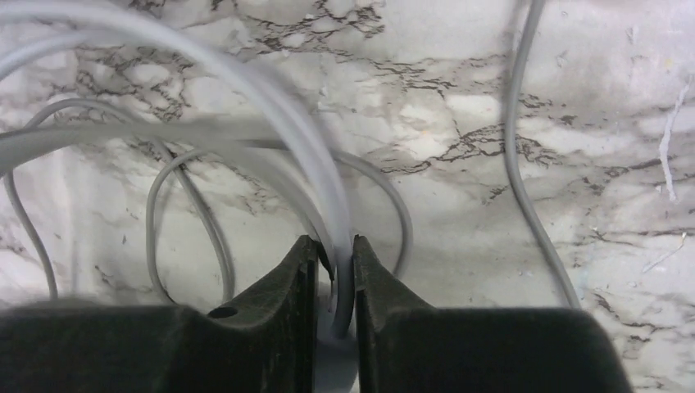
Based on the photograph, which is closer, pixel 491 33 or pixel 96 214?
pixel 491 33

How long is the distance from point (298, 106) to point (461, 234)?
0.090 meters

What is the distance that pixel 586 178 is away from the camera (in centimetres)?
13.4

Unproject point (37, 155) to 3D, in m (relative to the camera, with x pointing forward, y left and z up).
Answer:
(0.207, 0.184, 0.026)

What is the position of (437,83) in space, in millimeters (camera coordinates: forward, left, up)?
(138, -34, 45)

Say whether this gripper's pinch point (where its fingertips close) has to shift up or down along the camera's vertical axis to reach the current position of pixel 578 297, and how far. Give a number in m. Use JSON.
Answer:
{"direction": "down", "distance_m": 0.023}

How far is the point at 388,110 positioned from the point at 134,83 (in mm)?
129

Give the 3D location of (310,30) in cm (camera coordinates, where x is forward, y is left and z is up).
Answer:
(14.6, 1.6, 6.9)

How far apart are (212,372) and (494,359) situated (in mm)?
31

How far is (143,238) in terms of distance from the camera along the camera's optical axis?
0.677 ft

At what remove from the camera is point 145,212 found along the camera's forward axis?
0.655ft

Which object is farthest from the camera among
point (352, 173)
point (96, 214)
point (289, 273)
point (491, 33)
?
point (96, 214)

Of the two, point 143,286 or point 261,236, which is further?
point 143,286

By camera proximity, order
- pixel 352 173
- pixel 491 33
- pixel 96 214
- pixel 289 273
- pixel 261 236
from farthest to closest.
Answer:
pixel 96 214
pixel 261 236
pixel 352 173
pixel 491 33
pixel 289 273

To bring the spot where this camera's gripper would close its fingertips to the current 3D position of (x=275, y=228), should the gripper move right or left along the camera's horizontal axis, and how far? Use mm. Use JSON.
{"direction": "left", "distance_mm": 32}

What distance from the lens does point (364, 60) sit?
143 millimetres

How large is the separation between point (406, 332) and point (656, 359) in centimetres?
17.7

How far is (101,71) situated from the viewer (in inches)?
7.08

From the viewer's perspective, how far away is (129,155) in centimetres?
19.1

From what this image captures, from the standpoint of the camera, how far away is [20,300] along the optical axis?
259mm

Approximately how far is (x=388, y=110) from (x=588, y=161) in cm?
7.8

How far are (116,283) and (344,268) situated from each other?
18.1 centimetres

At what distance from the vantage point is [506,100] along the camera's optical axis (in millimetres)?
134

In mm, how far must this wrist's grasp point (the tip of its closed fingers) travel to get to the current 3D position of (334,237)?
17

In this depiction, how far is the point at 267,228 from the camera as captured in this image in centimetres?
18.0

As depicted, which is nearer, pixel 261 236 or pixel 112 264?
pixel 261 236

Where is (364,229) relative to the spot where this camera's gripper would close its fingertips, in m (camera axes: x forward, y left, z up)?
(0.016, -0.012, 0.004)
